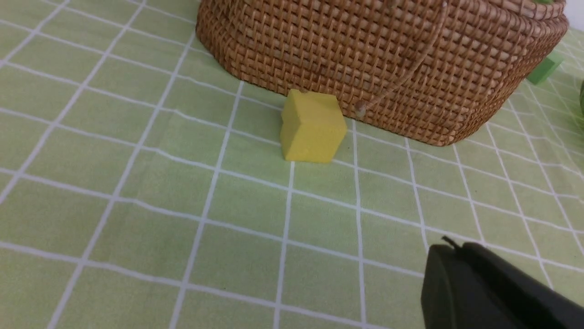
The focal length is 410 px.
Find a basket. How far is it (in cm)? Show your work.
Location: (387, 60)
Edge pixels: (229, 73), (529, 73)
Span in the image = 529 − 229 = 300 px
Physical span ≈ 21.7 cm
Distance from the camera = focal length × physical span ÷ span in the image = 410 × 21.7 ÷ 300 = 29.7 cm
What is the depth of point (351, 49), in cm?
27.5
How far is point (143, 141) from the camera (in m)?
0.248
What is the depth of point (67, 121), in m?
0.238
